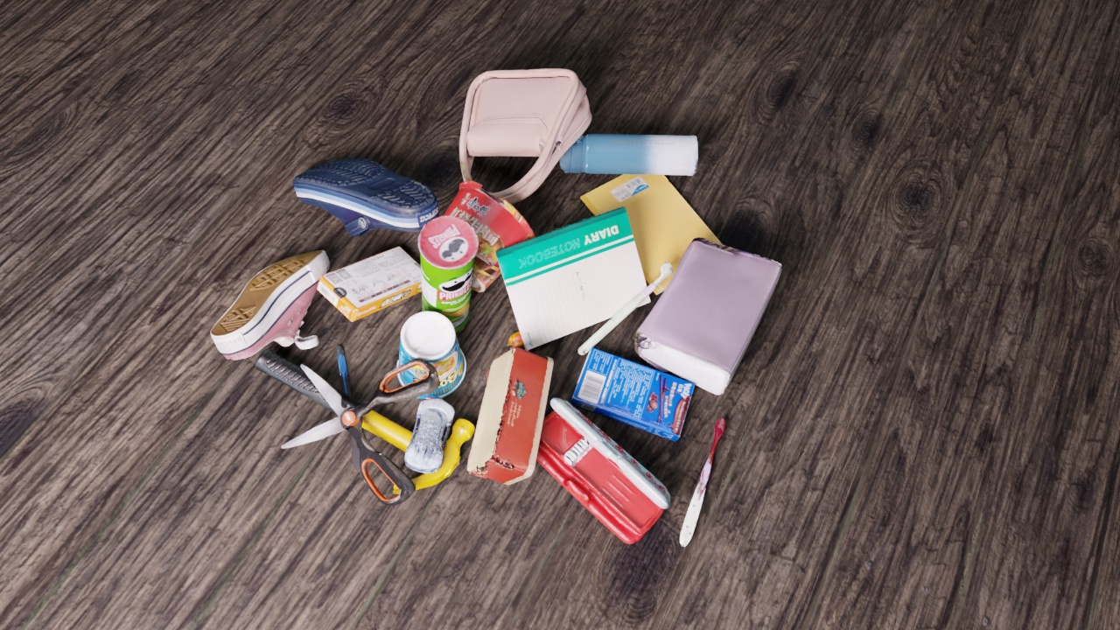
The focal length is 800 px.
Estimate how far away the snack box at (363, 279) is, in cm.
112.9
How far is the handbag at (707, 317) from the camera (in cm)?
115.4
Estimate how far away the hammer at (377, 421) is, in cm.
106.0
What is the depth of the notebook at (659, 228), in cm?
126.6
